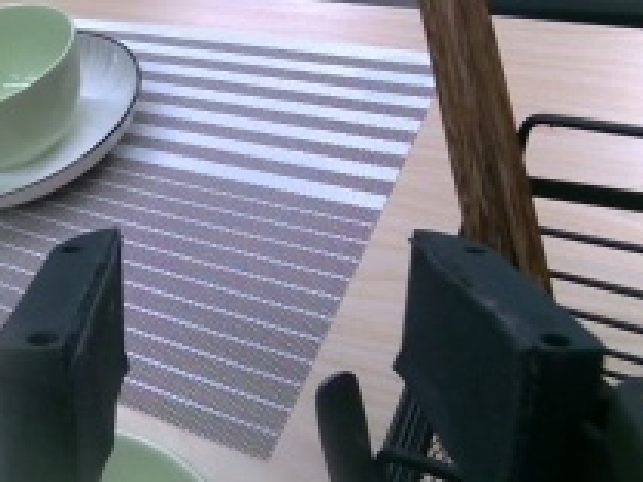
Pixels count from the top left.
The distance between the lens and the spot at pixel (149,60) is 49.0 cm.
Seen from the camera, the spot at pixel (477,143) lies at a depth of 17.6 cm.
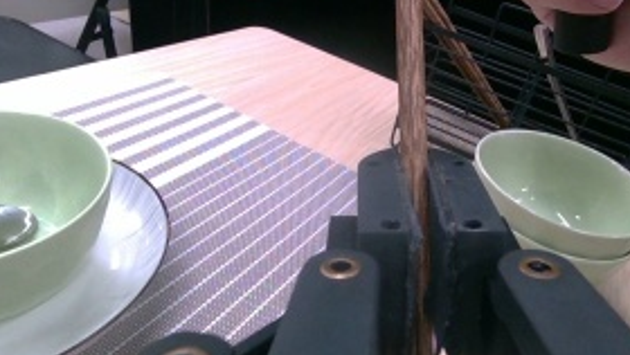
The distance between the lens and the spot at pixel (266,277) is 31.6 cm.
Seen from the camera, the spot at pixel (84,10) lies at a depth of 168.7 cm.
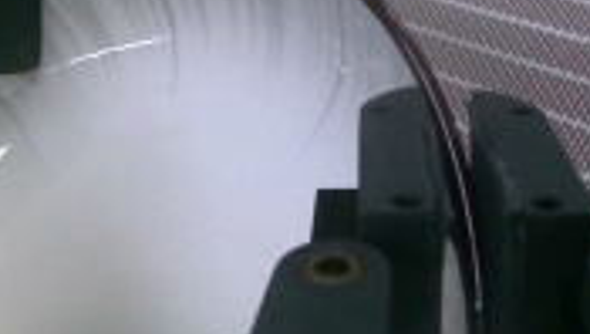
The distance between the lens and the plate at (123,210) is 19.1 cm.
Seen from the camera, the spot at pixel (89,123) lies at a depth of 19.4 cm.
